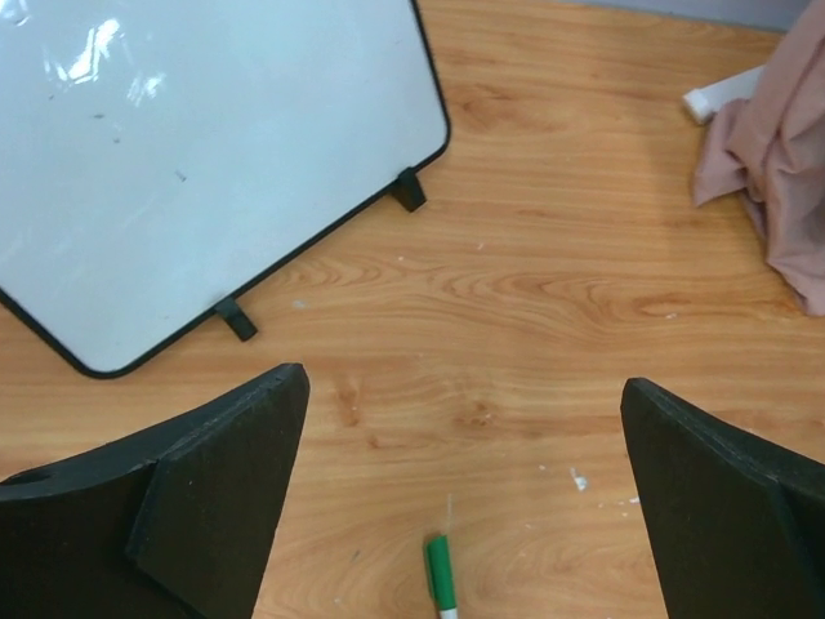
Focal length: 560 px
The whiteboard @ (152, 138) - right of the hand or not?
a. Yes b. No
b
how far is the whiteboard in front of gripper along the direction its pointing
a. 177 millimeters b. 390 millimeters
a
By how much should the gripper move forward to bring its tips level with the marker?
a. 23 millimeters b. 12 millimeters c. 6 millimeters d. 3 millimeters
a
